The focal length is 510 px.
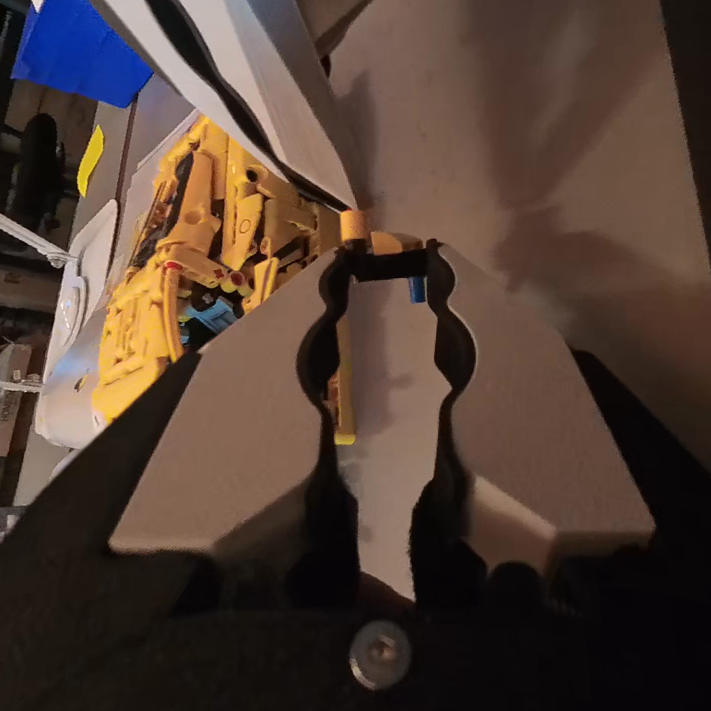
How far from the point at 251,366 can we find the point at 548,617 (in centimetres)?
6.0

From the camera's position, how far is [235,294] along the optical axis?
0.222 metres

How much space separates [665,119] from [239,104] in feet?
0.384

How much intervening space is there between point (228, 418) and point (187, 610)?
28mm

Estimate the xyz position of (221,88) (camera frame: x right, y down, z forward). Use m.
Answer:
(-0.036, -0.074, 0.136)

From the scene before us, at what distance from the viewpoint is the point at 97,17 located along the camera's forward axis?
0.436 m

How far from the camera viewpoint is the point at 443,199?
0.185 m

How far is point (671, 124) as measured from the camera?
124mm

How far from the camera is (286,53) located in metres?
0.113

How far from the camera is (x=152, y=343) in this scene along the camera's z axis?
19.4 centimetres

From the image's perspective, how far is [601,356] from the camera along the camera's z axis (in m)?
0.134

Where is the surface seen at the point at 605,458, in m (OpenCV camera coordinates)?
(0.036, 0.014, 0.074)

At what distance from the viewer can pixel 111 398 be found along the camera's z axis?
0.218m

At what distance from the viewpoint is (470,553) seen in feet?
0.518

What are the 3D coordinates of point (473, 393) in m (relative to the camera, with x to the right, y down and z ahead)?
(0.020, 0.006, 0.086)
